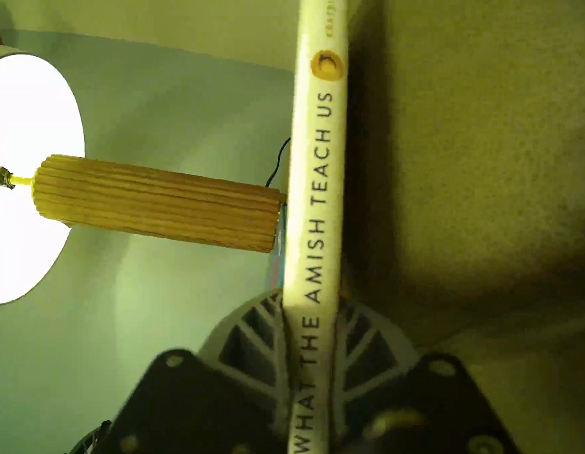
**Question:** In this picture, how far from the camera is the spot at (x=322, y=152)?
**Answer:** 0.112 metres

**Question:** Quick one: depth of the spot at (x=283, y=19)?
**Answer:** 1.057 metres

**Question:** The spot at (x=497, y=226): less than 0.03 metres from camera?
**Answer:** No

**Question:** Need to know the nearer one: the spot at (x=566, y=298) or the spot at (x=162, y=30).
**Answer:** The spot at (x=566, y=298)

